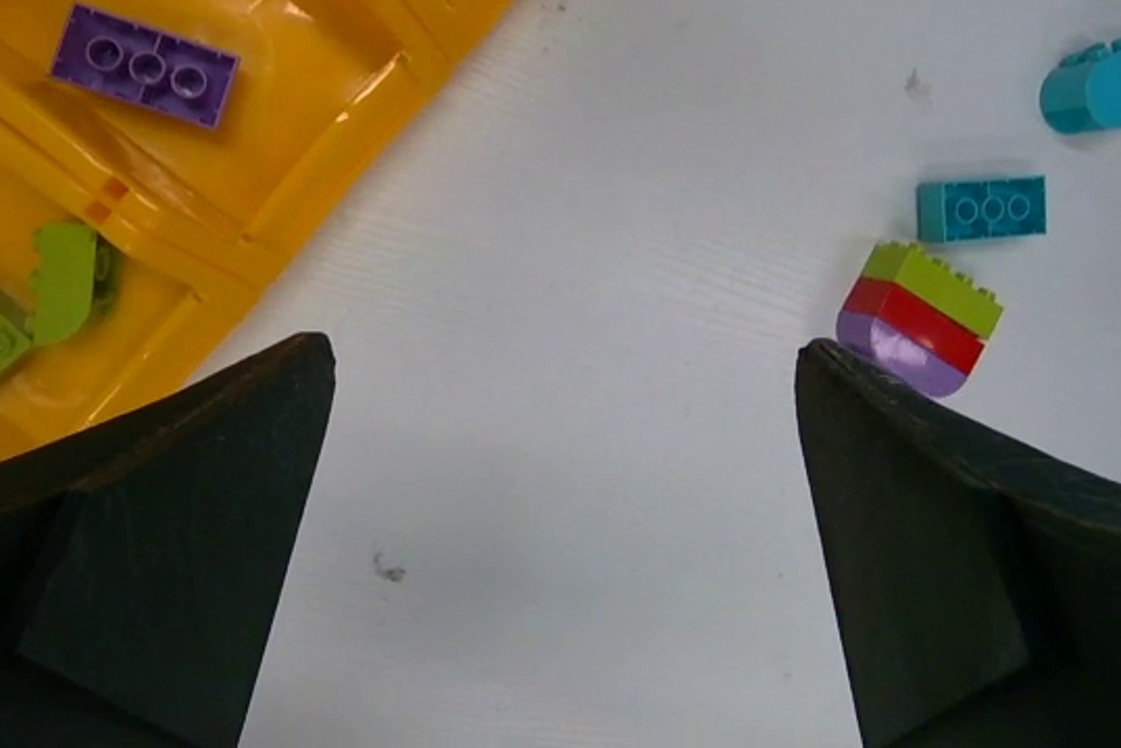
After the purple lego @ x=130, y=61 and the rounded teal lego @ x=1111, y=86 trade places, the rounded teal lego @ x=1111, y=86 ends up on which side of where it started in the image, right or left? left
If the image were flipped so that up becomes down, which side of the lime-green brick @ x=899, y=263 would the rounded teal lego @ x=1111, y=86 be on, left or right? right
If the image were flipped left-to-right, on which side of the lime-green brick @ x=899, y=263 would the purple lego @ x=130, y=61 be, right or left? right
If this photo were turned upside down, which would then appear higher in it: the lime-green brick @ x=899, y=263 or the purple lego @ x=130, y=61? the lime-green brick
